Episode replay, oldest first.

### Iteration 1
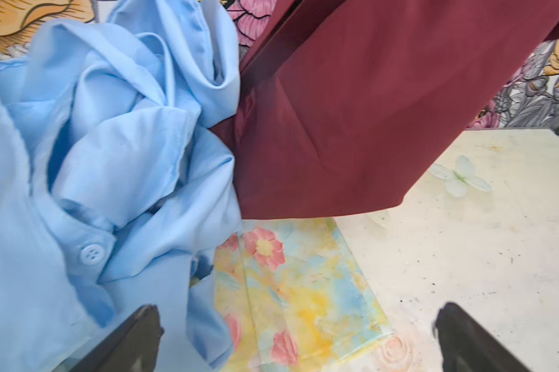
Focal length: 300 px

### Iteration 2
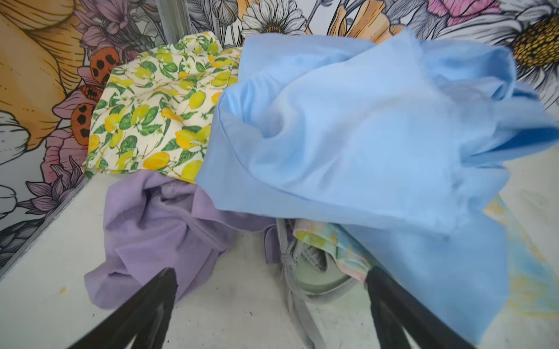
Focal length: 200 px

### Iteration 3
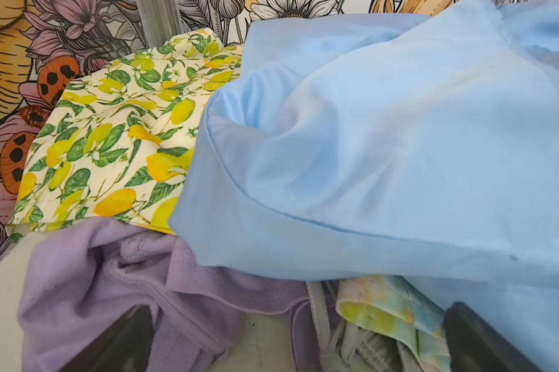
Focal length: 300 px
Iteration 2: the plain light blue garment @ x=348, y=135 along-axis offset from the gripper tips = 54 mm
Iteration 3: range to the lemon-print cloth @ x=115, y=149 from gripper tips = 170 mm
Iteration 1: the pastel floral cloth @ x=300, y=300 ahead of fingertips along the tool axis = 155 mm
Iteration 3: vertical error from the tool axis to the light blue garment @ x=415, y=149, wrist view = 39 mm up
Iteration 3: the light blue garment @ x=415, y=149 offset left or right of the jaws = 44 mm to the right
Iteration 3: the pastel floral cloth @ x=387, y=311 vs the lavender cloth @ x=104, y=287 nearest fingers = the pastel floral cloth
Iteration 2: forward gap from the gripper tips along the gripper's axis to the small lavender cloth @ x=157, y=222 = 73 mm
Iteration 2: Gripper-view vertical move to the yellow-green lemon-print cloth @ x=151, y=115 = up
